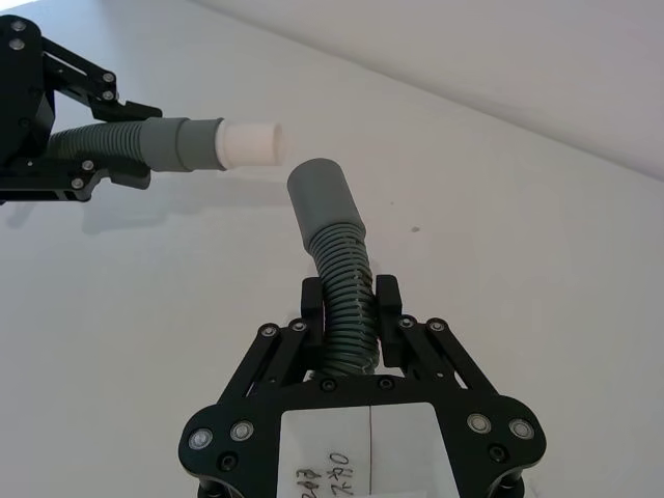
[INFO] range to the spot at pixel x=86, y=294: 25 centimetres.
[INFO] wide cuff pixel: x=325, y=201
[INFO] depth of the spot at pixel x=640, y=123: 30 centimetres.
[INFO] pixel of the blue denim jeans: Blue denim jeans not found.
